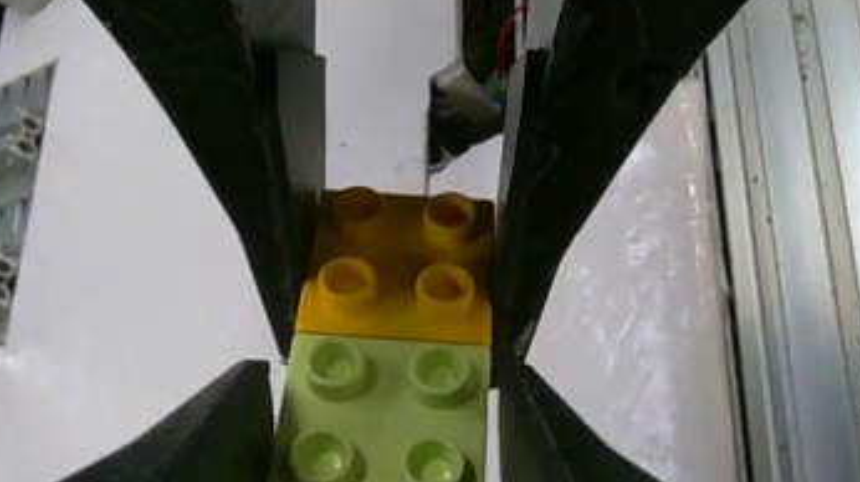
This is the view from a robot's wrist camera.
1. Scrolling through this picture from its lower end, which of the yellow lego seen at x=401, y=264 or the pale green lego seen at x=379, y=475 do you come across first?
The pale green lego.
2. Trimming the image upward from its lower edge, which of the yellow lego seen at x=401, y=264 or the pale green lego seen at x=379, y=475 is the last to be trimmed off?
The yellow lego.
